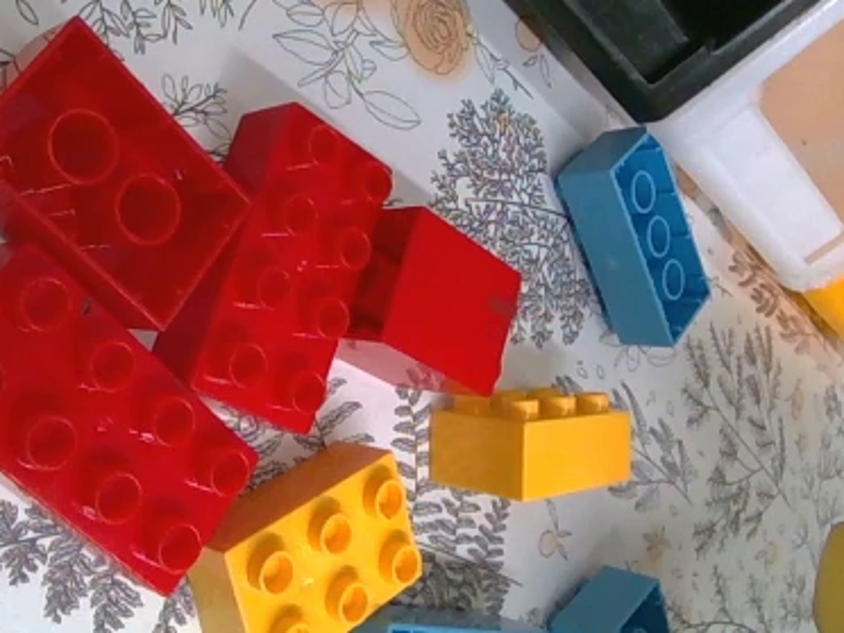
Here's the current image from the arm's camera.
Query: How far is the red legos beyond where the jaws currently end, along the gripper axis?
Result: 3.6 inches
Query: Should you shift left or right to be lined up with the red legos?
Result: left
